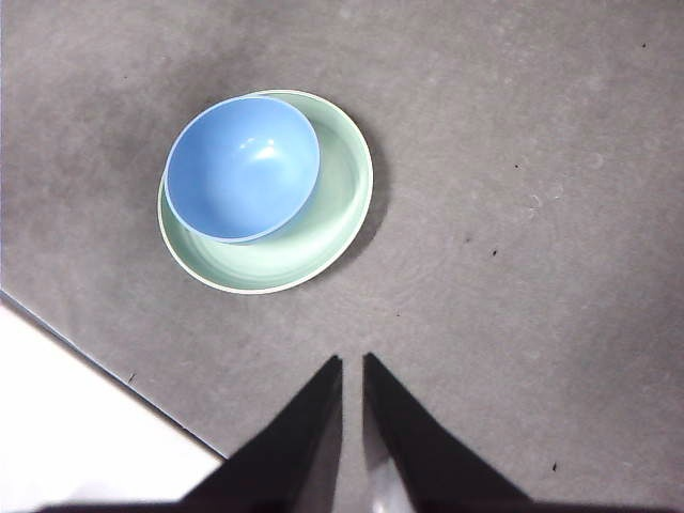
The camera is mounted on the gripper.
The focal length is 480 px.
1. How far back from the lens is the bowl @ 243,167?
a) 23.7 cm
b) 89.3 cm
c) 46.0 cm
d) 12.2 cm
c) 46.0 cm
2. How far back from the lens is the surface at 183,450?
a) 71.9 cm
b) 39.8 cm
b) 39.8 cm
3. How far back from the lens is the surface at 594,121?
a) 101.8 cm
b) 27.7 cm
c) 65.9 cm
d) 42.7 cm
d) 42.7 cm
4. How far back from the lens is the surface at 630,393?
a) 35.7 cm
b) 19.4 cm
a) 35.7 cm
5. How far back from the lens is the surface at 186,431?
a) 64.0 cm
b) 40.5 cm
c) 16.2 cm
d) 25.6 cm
b) 40.5 cm
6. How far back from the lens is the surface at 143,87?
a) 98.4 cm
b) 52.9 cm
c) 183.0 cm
b) 52.9 cm
